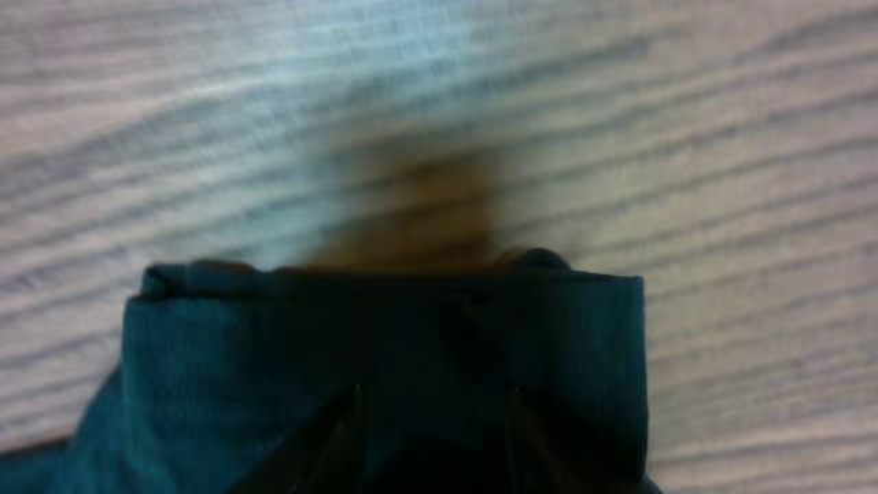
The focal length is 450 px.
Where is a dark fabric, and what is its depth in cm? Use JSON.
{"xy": [248, 342], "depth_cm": 11.4}
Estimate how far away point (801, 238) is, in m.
0.123
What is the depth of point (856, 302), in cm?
12.8
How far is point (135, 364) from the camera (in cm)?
11.3
